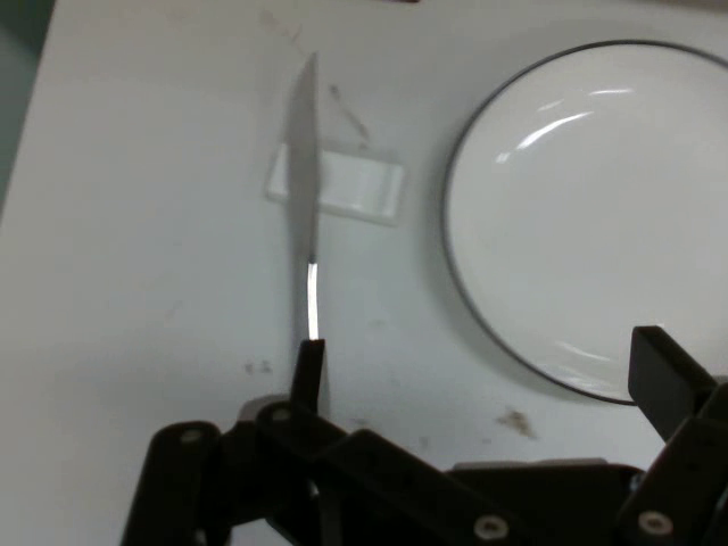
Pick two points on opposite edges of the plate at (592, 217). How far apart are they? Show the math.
Physical span ≈ 17.4 cm
Edges: (584, 46), (584, 394)
Span in pixels = 394 − 46 = 348 px
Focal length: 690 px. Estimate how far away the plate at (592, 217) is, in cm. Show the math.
Distance from the camera = focal length × physical span / span in pixels = 690 × 17.4 / 348 = 34.5 cm
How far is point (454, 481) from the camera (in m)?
0.102
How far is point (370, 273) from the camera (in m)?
0.377
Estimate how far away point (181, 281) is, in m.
0.392
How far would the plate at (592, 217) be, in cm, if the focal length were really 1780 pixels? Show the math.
Distance from the camera = focal length × physical span / span in pixels = 1780 × 17.4 / 348 = 89.0 cm
